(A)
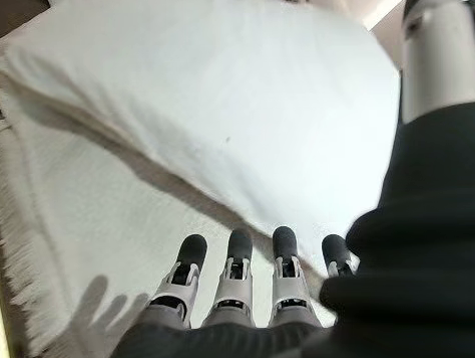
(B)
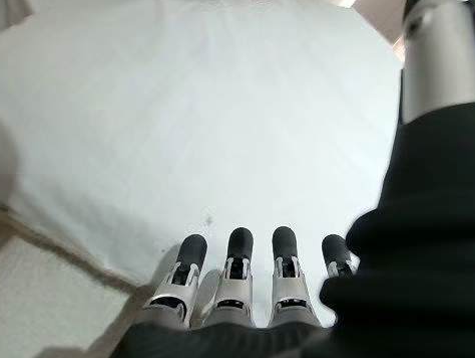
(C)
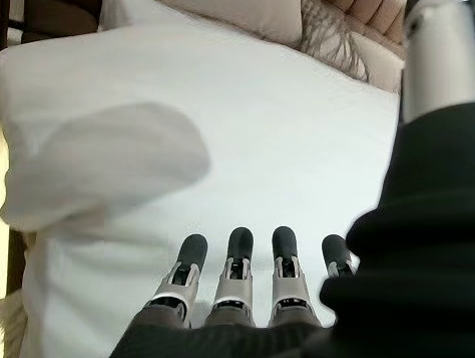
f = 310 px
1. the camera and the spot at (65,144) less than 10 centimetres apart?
nope
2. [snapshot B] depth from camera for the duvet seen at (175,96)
33.3 centimetres
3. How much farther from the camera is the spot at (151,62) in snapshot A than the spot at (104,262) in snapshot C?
13.0 centimetres
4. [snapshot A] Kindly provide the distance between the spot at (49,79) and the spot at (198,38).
19.6 centimetres
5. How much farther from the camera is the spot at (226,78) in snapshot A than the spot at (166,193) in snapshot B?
15.8 centimetres
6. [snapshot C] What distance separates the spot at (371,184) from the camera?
38.9 centimetres
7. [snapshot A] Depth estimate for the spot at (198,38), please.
44.4 centimetres
